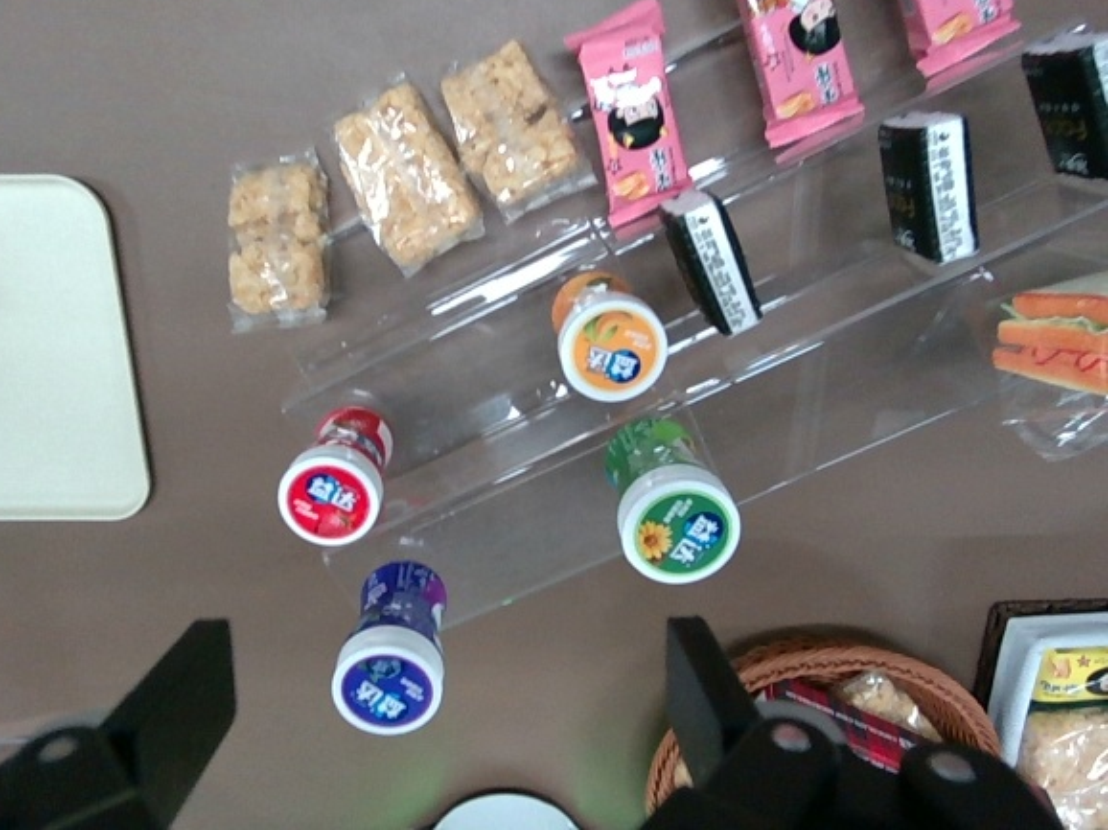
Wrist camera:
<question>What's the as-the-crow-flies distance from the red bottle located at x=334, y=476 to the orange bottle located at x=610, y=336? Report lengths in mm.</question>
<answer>163 mm</answer>
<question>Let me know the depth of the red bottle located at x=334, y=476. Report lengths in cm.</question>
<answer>39.4 cm</answer>
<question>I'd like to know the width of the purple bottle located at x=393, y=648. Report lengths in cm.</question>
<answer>5.0 cm</answer>
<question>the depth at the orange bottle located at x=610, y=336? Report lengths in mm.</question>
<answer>371 mm</answer>
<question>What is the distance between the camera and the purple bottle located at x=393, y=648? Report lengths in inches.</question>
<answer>14.1 in</answer>
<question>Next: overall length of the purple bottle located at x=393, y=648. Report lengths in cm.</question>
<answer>9.2 cm</answer>
